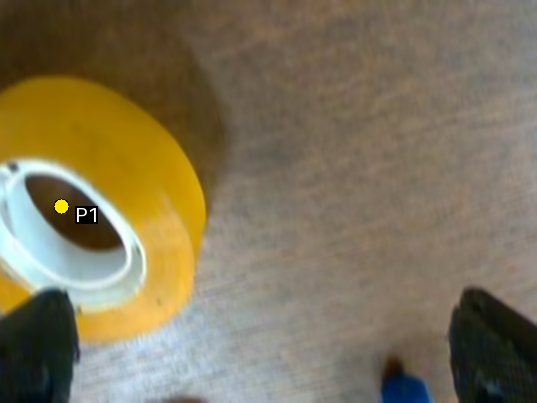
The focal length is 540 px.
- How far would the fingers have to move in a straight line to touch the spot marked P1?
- 0.059 m
